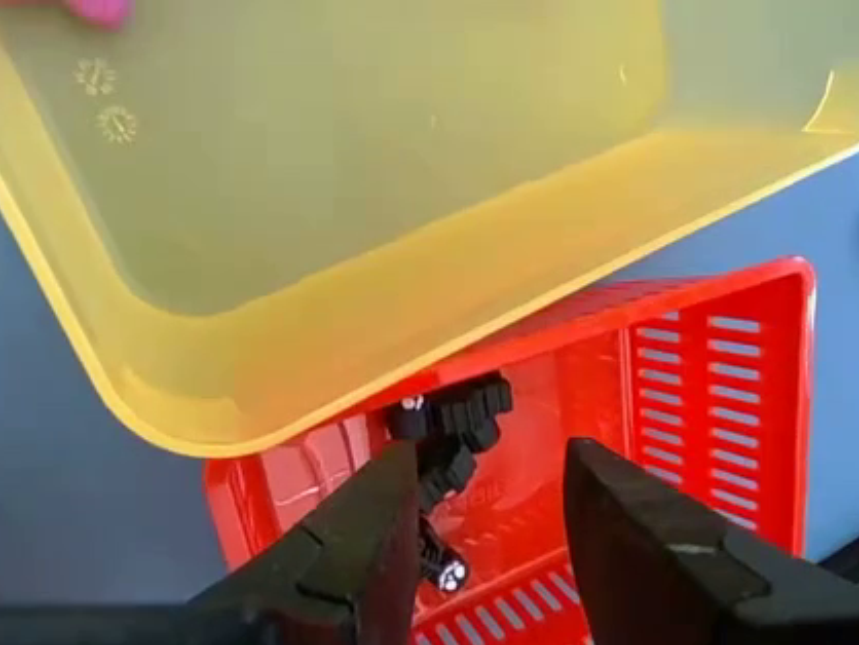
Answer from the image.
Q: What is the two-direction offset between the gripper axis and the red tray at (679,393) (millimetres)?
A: 67 millimeters right; 25 millimeters down
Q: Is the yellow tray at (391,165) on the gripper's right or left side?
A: left
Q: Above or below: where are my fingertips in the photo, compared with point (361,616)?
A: above
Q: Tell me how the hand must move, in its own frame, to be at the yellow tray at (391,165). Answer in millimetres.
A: 20 millimeters left; 44 millimeters up; 81 millimeters forward
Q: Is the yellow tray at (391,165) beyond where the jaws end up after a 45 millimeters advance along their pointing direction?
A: yes
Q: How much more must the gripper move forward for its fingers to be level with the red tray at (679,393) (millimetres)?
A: 96 millimeters
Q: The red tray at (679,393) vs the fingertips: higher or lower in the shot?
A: higher
